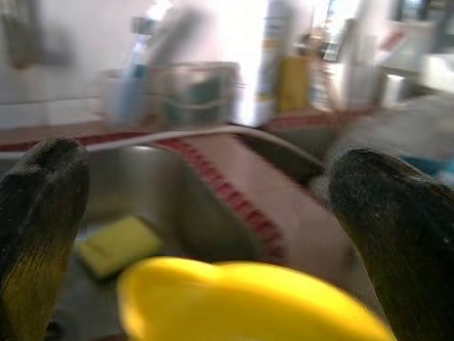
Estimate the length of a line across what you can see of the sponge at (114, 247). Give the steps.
Actual size ≈ 9.9 cm
Opposite edges: (85, 262), (152, 230)
Size in pixels = √((152 - 85)² + (262 - 230)²) = 74 px
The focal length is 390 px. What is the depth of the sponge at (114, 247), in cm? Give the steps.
Depth = focal length · actual size / size in pixels = 390 · 9.9 / 74 = 52.2 cm
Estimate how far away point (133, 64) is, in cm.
54.1
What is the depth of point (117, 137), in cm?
55.0
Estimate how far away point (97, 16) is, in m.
0.562
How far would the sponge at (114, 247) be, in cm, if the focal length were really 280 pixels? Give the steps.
Depth = focal length · actual size / size in pixels = 280 · 9.9 / 74 = 37.5 cm
